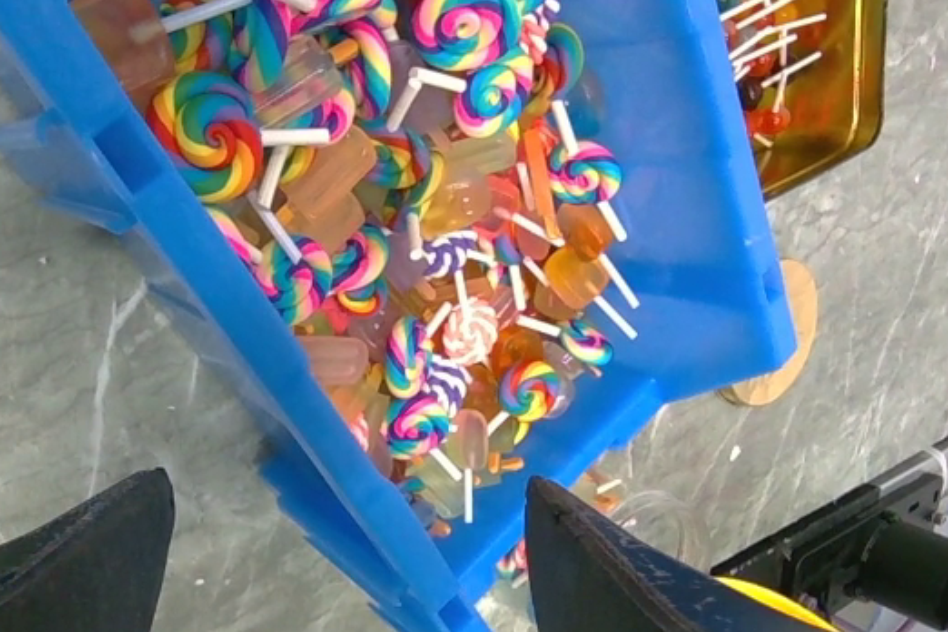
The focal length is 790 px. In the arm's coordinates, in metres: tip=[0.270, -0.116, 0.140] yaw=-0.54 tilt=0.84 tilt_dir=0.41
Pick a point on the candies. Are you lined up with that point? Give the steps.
Candies: at (411, 197)
Going straight down, the gripper lands at: (142, 371)
Gap right in the image ≈ 0.066 m
Gap up in the image ≈ 0.056 m
Image right, in the arm's axes = (cos(yaw), sin(yaw)) = (cos(-0.54), sin(-0.54)) = (0.858, -0.514)
Image up, in the arm's axes = (-sin(yaw), cos(yaw)) = (0.514, 0.858)
Move = gap right * image right + gap up * image up = 0.066 * (0.858, -0.514) + 0.056 * (0.514, 0.858) = (0.085, 0.014) m
Target = tip + move = (0.270, -0.116) + (0.085, 0.014) = (0.355, -0.102) m
Distance to move = sqrt(0.085^2 + 0.014^2) = 0.086 m
Lined up (within 0.02 m)? 0.086 >= 0.02, so no
